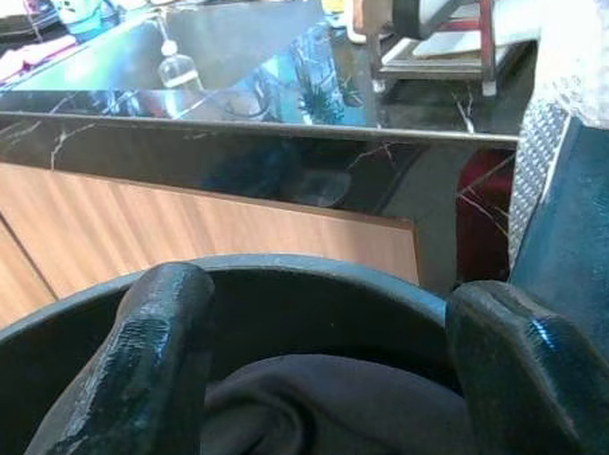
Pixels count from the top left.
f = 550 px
Who is nearer to the camera, the spot at pixel <19, 228> or the dark crumpled cloth at <332, 452>? Format: JSON
Answer:
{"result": "dark crumpled cloth at <332, 452>"}
Compare the depth of the spot at pixel <584, 75> and the spot at pixel <484, 155>. Which is farther? Format: JSON
Answer:
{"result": "spot at pixel <484, 155>"}
Which sits in front relative to the camera, the spot at pixel <59, 153> or the spot at pixel <533, 230>? Format: JSON
Answer:
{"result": "spot at pixel <533, 230>"}
From where this photo was taken, how far away is the spot at pixel <139, 310>, in centimeters? Format: JSON
Answer:
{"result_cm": 7.8}
Please tell me the depth of the spot at pixel <70, 40> as seen from the camera. I need it in centimeters. Format: JSON
Answer:
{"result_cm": 118.1}
how far away is the dark crumpled cloth at <332, 452> from the spot at pixel <139, 310>
I need it in centimeters. Format: JSON
Answer:
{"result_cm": 13.3}
